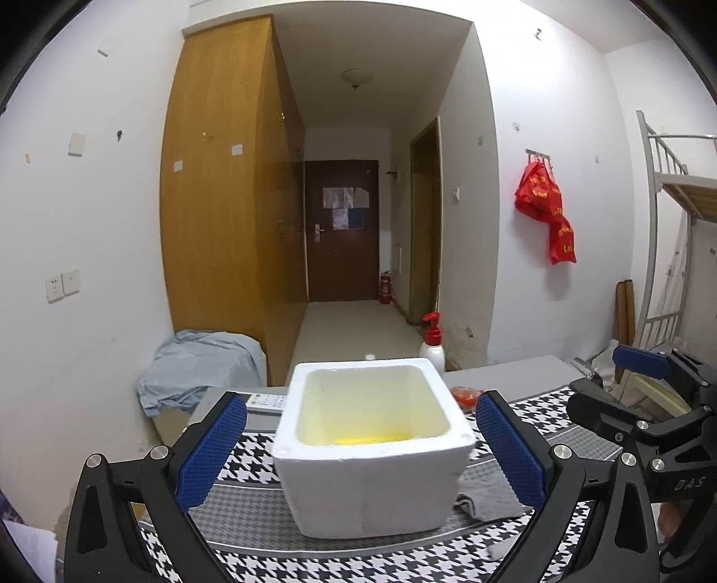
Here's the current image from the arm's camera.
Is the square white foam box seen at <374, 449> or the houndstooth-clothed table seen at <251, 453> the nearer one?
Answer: The square white foam box
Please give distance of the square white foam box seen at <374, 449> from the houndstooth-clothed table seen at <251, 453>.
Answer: Around 0.28 m
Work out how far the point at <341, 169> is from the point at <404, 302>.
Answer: Around 2.03 m
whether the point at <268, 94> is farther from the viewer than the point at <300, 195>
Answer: No
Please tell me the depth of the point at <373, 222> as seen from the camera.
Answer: Around 3.74 m
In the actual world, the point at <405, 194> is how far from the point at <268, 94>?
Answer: Around 2.02 m
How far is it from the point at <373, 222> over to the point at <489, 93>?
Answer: Around 2.73 m
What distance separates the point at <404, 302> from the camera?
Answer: Around 3.29 m
